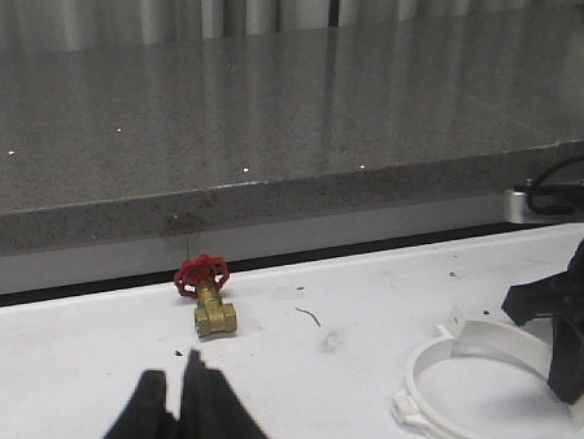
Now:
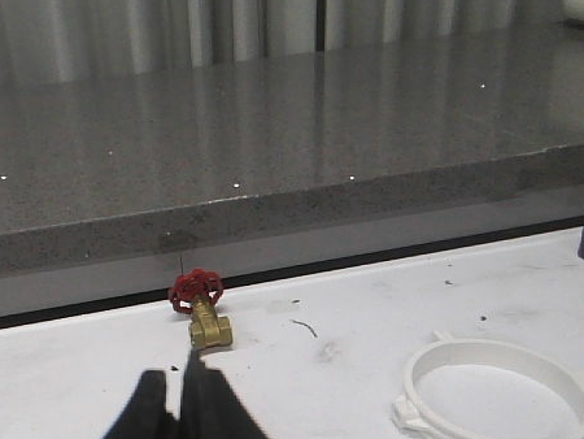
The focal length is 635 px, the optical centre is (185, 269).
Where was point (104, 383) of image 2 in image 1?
[109, 366]
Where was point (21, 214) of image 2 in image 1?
[29, 193]
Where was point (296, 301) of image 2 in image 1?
[301, 289]
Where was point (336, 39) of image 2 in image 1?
[350, 14]
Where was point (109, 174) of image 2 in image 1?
[117, 153]
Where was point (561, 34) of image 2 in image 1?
[578, 18]
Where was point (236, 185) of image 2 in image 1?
[246, 169]
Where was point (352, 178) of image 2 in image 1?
[362, 167]
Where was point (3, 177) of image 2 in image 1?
[10, 152]
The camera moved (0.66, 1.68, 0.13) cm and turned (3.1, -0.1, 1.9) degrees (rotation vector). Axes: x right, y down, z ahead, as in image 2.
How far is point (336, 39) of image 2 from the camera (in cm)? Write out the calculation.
In image 1: (350, 14)
Lens distortion: small
Without the rotation = (350, 14) rotated by (-3.1, 0.1, -1.9) degrees = (340, 48)
Parallax in y = 48 - 39 = 9 px, too small to triangulate
Depth ~ 120.6 cm
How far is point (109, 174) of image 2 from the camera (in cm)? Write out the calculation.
In image 1: (117, 153)
Lens distortion: small
Without the rotation = (117, 153) rotated by (-3.1, 0.1, -1.9) degrees = (115, 190)
Parallax in y = 190 - 174 = 16 px
Pixels from centre = 190 - 269 = -79 px
Depth = (focal length * move down - pixels from centre * move ahead) / parallax = (635 * 1.68 - (-79) * 0.13) / 16 = (1066.8 - (-10.27)) / 16 = 1077.07 / 16 = 67.3 cm
